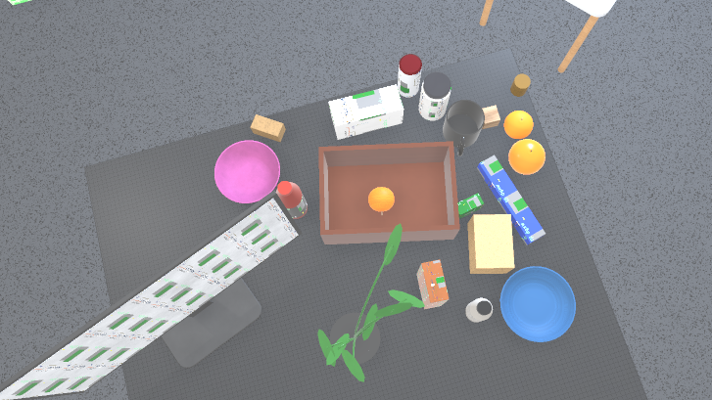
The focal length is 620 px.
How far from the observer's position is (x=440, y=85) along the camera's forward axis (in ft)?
4.526

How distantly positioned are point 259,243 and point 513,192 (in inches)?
23.68

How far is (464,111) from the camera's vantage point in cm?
148.7

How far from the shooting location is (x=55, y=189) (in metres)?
2.481

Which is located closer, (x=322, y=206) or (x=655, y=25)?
(x=322, y=206)

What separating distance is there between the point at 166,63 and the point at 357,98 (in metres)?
1.448

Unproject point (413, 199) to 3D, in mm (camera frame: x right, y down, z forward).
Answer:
(137, -2, 1463)

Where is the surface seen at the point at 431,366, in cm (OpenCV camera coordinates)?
(16.8, 37.0, 137.0)

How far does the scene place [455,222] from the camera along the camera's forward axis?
4.350 feet

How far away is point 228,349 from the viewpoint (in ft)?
4.583

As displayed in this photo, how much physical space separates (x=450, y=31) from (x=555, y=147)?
2.143ft

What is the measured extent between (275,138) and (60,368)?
2.245ft

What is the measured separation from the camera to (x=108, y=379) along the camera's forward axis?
2.292m

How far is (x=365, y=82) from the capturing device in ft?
8.346

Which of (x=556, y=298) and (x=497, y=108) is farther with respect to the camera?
(x=497, y=108)

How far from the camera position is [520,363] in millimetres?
1364

